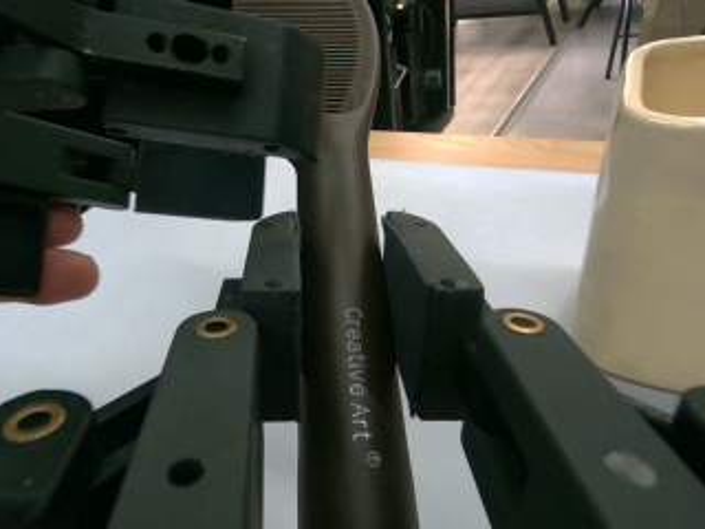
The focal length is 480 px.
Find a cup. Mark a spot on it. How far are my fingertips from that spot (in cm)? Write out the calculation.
Where the fingertips would meet: at (345, 292), depth: about 11.2 cm
Cup: at (677, 292), depth: about 15.3 cm
Forward = object depth - fingertip depth = 15.3 - 11.2 = 4.1 cm
Right of the fingertips: about 11.0 cm
Down from the fingertips: about 0.2 cm
Distance = sqrt(forward^2 + right^2 + down^2) = sqrt(4.1^2 + 11.0^2 + 0.2^2) = 11.7 cm
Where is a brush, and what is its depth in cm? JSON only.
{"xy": [355, 470], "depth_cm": 7.4}
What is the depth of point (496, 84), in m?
2.452
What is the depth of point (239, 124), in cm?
8.2
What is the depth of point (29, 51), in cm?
7.2
